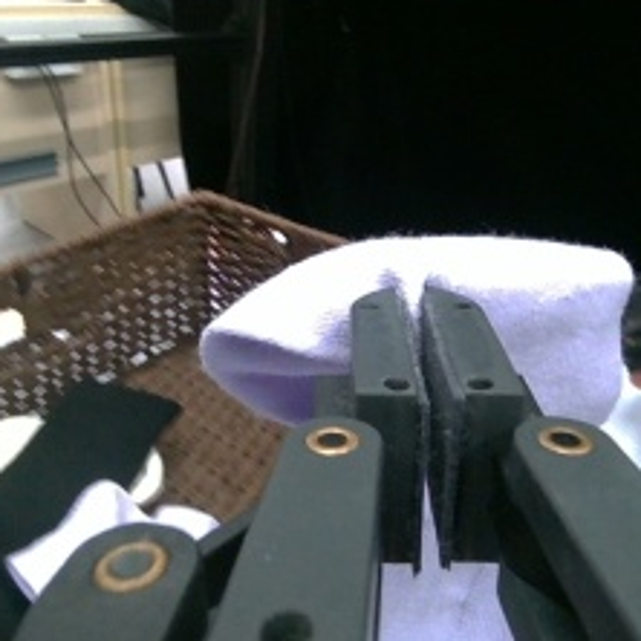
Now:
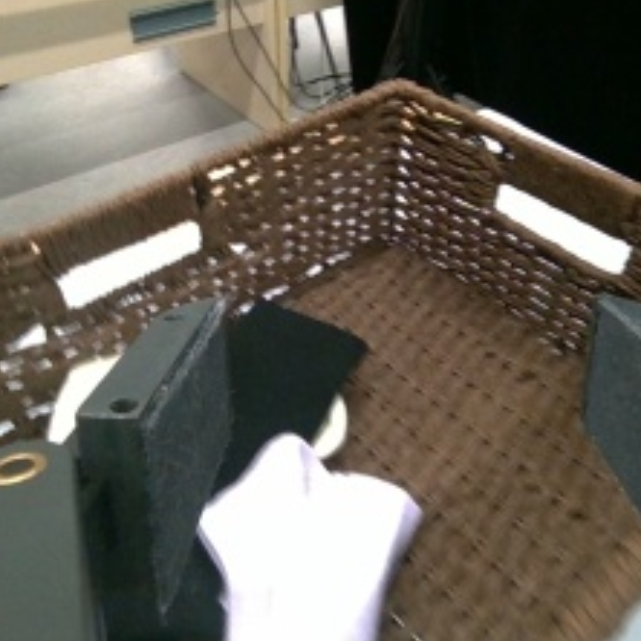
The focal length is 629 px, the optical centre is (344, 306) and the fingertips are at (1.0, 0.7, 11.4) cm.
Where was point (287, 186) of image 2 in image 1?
[105, 279]
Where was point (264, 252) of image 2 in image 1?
[86, 339]
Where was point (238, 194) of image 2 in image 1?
[58, 286]
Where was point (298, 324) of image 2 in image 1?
[117, 395]
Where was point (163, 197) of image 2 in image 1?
out of view
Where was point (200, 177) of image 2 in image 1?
[21, 270]
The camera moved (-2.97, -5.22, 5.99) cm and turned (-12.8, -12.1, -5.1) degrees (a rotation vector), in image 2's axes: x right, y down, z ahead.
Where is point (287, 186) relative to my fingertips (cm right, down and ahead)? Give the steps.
Same point in image 1: (105, 279)
Lens distortion: small
Without the rotation = (105, 279) rotated by (12.8, 12.1, 5.1) degrees = (251, 124)
Disparity in y = 124 - 186 = -62 px
Pixels from centre = 124 - 306 = -182 px
Depth = (focal length * move down - pixels from centre * move ahead) / disparity = (629 * (-5.22) - (-182) * 5.99) / (-62) = (-3283.38 - (-1090.18)) / (-62) = -2193.2 / (-62) = 35.4 cm
Right of the camera = (x - centre x) * depth / focal length = (287 - 344) * 35.4 / 629 = -3.2 cm
Down from the camera = (y - centre y) * depth / focal length = (186 - 306) * 35.4 / 629 = -6.8 cm
From the fingertips = (right, down, depth) - fingertips = (-3.2, -6.8, 35.4) - (1.0, 0.7, 11.4) = (-4.2, -7.5, 24.0) cm
Between the fingers? no
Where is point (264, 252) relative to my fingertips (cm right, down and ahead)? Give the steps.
Same point in image 1: (86, 339)
Lens distortion: small
Without the rotation = (86, 339) rotated by (12.8, 12.1, 5.1) degrees = (233, 183)
Disparity in y = 183 - 252 = -69 px
Pixels from centre = 183 - 306 = -123 px
Depth = (focal length * move down - pixels from centre * move ahead) / disparity = (629 * (-5.22) - (-123) * 5.99) / (-69) = (-3283.38 - (-736.77)) / (-69) = -2546.61 / (-69) = 36.9 cm
Right of the camera = (x - centre x) * depth / focal length = (264 - 344) * 36.9 / 629 = -4.7 cm
Down from the camera = (y - centre y) * depth / focal length = (252 - 306) * 36.9 / 629 = -3.2 cm
From the fingertips = (right, down, depth) - fingertips = (-4.7, -3.2, 36.9) - (1.0, 0.7, 11.4) = (-5.7, -3.9, 25.5) cm
Between the fingers? no
